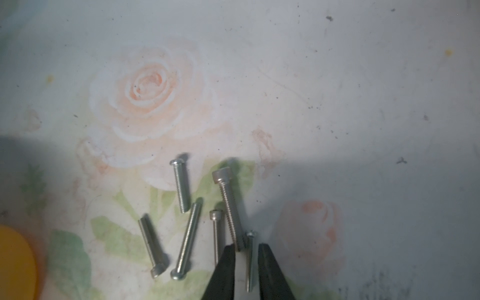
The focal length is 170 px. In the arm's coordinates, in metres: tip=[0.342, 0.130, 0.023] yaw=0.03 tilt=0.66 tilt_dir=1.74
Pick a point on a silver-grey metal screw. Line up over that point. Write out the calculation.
Silver-grey metal screw: at (177, 274)
Spot straight below the gripper: (245, 245)
Offset right in the picture: about -0.042 m
Offset up in the picture: about -0.016 m
Picture right, in the arm's axes = (cos(yaw), sin(yaw)) = (cos(0.03), sin(0.03)) = (1.000, 0.030)
Picture up, in the arm's axes = (-sin(yaw), cos(yaw)) = (-0.030, 1.000)
Move = offset right * picture right + offset up * picture up = -0.042 * (1.000, 0.030) + (-0.016) * (-0.030, 1.000) = (-0.042, -0.017) m
Goal = tip + move = (0.342, 0.130) + (-0.042, -0.017) = (0.300, 0.113) m
Length of the move = sqrt((-0.042)^2 + (-0.017)^2) = 0.045 m
Lined up to begin with (within 0.02 m)? 0.045 >= 0.02, so no
